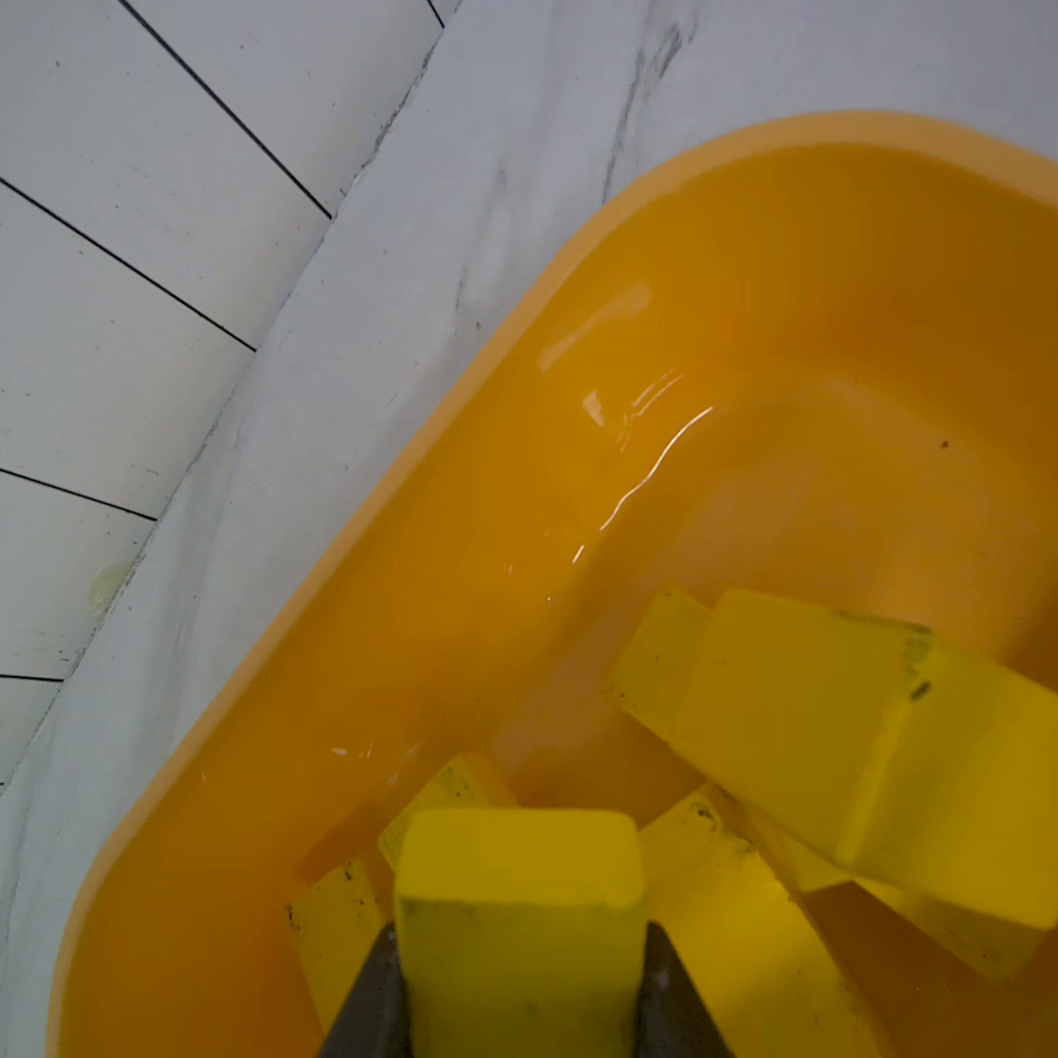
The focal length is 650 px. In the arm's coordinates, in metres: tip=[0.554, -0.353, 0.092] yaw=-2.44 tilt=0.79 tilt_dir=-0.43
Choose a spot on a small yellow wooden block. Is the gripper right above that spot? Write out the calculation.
Small yellow wooden block: pixel (516, 861)
Spot straight below the gripper: (511, 951)
Error right in the image ≈ 0.009 m
Error up in the image ≈ 0.016 m
Image right, in the arm's axes = (cos(yaw), sin(yaw)) = (cos(-2.44), sin(-2.44)) = (-0.764, -0.645)
Image up, in the arm's axes = (-sin(yaw), cos(yaw)) = (0.645, -0.764)
Move = error right · image right + error up · image up = 0.009 · (-0.764, -0.645) + 0.016 · (0.645, -0.764) = (0.003, -0.018) m
New position = tip + move = (0.554, -0.353) + (0.003, -0.018) = (0.557, -0.371) m
Distance to move = √(0.003² + (-0.018)²) = 0.018 m
Lined up (within 0.02 m)? 0.018 < 0.02, so yes
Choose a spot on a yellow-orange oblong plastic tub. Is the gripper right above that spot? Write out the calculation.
Yellow-orange oblong plastic tub: pixel (859, 150)
Spot straight below the gripper: (511, 951)
Error right in the image ≈ 0.058 m
Error up in the image ≈ 0.116 m
Image right, in the arm's axes = (cos(yaw), sin(yaw)) = (cos(-2.44), sin(-2.44)) = (-0.764, -0.645)
Image up, in the arm's axes = (-sin(yaw), cos(yaw)) = (0.645, -0.764)
Move = error right · image right + error up · image up = 0.058 · (-0.764, -0.645) + 0.116 · (0.645, -0.764) = (0.031, -0.126) m
New position = tip + move = (0.554, -0.353) + (0.031, -0.126) = (0.585, -0.479) m
Distance to move = √(0.031² + (-0.126)²) = 0.130 m
Lined up (within 0.02 m)? 0.130 ≥ 0.02, so no
